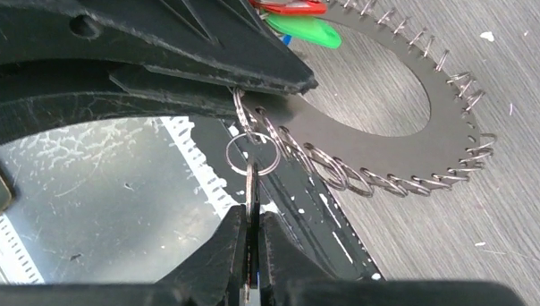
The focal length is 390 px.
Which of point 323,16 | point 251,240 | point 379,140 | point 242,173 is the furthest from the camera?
point 242,173

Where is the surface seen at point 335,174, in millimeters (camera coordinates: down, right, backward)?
(8, 24, -142)

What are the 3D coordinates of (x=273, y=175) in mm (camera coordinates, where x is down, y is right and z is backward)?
(25, 3, -418)

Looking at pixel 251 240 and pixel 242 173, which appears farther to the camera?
pixel 242 173

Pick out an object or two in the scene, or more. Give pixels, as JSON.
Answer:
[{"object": "flat grey toothed metal keyring", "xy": [387, 36]}]

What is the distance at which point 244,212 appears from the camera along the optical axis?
0.417ft

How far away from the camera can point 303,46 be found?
15.26 inches

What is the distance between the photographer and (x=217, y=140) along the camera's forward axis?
17.07 inches

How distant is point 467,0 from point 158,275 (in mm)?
453

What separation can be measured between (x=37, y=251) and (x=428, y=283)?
2.178ft

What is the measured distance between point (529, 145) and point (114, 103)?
13.24 inches

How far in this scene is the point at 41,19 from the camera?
0.11 meters

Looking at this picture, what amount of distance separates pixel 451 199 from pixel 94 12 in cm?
33.9

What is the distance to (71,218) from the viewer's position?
0.53 metres

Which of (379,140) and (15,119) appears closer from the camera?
(15,119)

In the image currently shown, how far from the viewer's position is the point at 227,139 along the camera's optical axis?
0.43 metres

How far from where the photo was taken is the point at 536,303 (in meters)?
0.35

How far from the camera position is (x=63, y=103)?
0.459 feet
